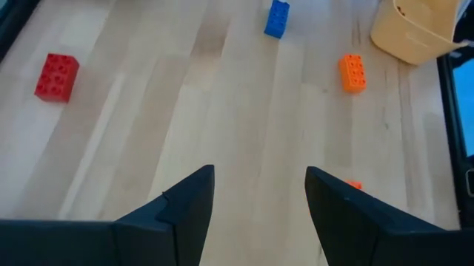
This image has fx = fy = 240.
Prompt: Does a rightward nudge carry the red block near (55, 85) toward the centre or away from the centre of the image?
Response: toward the centre

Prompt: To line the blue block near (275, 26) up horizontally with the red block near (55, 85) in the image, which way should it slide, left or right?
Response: left

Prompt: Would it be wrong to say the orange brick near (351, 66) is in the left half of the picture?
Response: yes

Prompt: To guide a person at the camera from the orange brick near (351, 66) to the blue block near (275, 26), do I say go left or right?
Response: left

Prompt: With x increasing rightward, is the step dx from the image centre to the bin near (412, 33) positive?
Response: yes

